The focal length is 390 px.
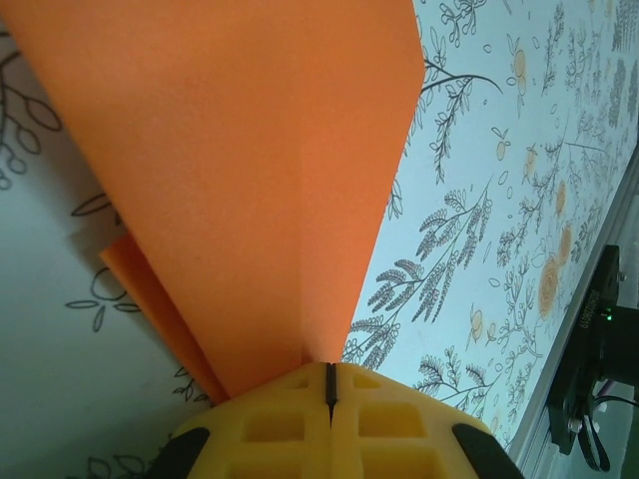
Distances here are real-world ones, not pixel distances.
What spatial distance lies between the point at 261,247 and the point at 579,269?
1.035 ft

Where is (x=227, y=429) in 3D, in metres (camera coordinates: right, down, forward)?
(-0.016, 0.031, 0.064)

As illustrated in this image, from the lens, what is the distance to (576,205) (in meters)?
0.275

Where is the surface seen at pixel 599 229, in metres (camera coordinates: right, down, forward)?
(0.248, -0.010, 0.346)

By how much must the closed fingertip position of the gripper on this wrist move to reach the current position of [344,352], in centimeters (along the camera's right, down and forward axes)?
(0.4, -0.4, 1.0)

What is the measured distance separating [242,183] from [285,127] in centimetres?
1.4

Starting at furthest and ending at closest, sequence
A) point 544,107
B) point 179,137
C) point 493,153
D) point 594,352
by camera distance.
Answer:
point 594,352 > point 544,107 > point 493,153 > point 179,137

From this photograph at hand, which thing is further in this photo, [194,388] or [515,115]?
[515,115]

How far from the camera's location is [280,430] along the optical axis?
7.3 centimetres

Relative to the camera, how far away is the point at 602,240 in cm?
36.3

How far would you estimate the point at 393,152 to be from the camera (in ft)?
0.336

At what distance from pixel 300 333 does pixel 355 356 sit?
0.094 ft

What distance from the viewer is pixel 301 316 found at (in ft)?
0.281

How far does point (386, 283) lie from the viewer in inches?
4.52

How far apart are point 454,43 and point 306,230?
93 mm

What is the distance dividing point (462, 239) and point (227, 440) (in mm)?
116

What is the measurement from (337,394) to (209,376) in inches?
0.98

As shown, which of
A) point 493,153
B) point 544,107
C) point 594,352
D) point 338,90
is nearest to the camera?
point 338,90

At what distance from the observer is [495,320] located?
7.21 inches

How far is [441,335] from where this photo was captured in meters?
0.144

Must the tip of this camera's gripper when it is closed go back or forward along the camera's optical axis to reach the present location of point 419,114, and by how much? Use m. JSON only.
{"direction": "forward", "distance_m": 0.025}

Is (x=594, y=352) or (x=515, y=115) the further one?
(x=594, y=352)

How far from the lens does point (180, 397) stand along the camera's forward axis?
0.071 meters

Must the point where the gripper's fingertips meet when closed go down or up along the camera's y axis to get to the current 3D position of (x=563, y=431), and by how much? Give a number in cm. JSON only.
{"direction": "down", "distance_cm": 10.6}

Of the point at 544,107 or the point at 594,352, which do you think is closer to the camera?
the point at 544,107

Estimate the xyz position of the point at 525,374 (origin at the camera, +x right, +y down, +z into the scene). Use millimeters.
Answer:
(120, 79, 227)

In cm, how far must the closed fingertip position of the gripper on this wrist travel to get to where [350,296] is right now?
2.1
